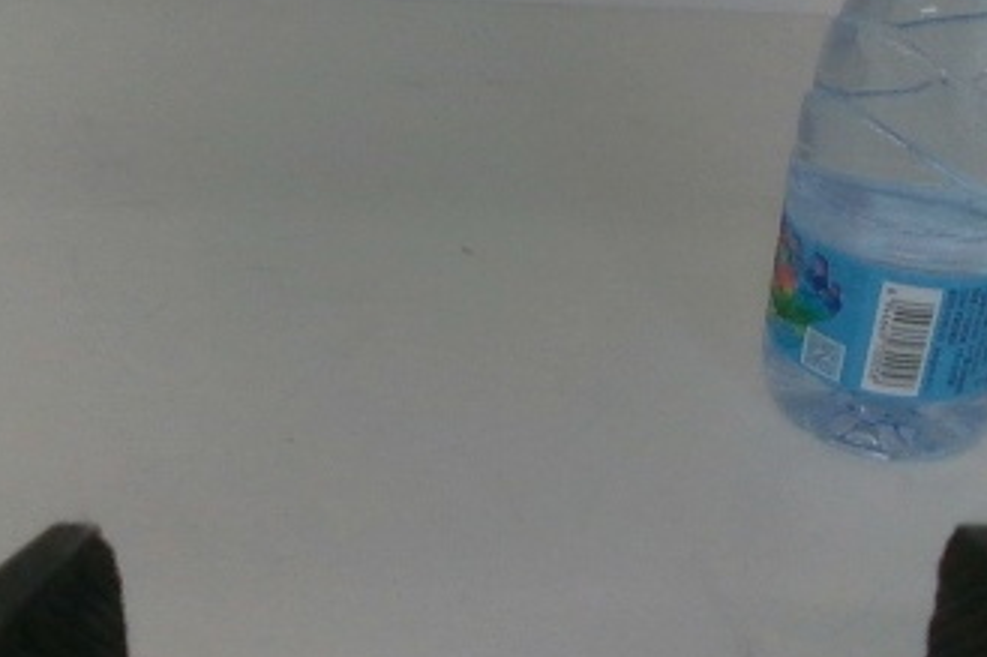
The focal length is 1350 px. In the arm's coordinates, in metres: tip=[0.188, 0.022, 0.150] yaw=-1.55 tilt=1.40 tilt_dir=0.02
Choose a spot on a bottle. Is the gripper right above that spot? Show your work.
Bottle: pixel (937, 106)
Going straight down, the gripper lands: below the picture
Gap right in the picture ≈ 0.103 m
Gap up in the picture ≈ 0.204 m
Picture right, in the arm's axes = (cos(yaw), sin(yaw)) = (cos(-1.55), sin(-1.55)) = (0.021, -1.000)
Picture up, in the arm's axes = (-sin(yaw), cos(yaw)) = (1.000, 0.021)
Move = gap right · picture right + gap up · picture up = 0.103 · (0.021, -1.000) + 0.204 · (1.000, 0.021) = (0.206, -0.099) m
Target = tip + move = (0.188, 0.022) + (0.206, -0.099) = (0.394, -0.077) m
Length of the move = √(0.206² + (-0.099)²) = 0.229 m
Lined up (within 0.02 m)? 0.229 ≥ 0.02, so no
